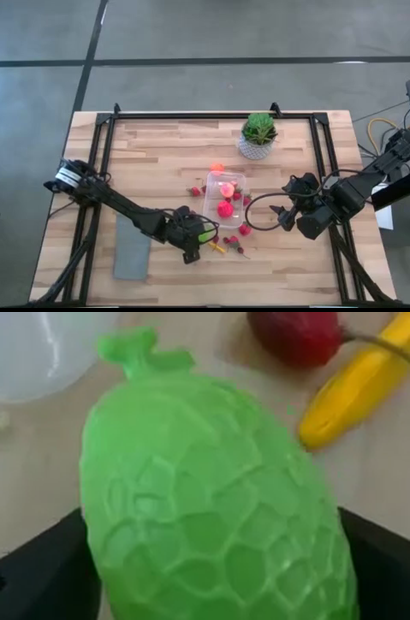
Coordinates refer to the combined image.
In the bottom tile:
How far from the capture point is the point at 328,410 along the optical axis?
12.8cm

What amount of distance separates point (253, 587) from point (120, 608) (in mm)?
20

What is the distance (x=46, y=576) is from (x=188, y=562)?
20 millimetres

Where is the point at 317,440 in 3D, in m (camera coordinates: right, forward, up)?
(0.027, 0.128, 0.006)

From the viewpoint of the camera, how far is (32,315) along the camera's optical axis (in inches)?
5.01

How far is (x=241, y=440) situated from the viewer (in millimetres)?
78

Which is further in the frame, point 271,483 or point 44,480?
point 44,480

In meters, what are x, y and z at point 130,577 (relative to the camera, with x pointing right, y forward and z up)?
(-0.011, 0.074, -0.016)

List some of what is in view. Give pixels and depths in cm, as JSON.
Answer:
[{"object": "green fruit", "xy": [216, 546], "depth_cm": 7.1}]

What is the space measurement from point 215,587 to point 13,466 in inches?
2.77

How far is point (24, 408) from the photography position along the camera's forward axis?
12.3 cm

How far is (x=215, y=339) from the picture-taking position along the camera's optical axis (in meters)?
0.14

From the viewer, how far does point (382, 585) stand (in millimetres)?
84

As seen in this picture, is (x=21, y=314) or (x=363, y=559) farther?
(x=21, y=314)

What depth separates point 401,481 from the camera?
5.35 inches

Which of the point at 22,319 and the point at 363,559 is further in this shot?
the point at 22,319

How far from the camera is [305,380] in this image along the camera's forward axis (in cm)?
13.6

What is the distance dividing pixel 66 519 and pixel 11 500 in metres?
0.03
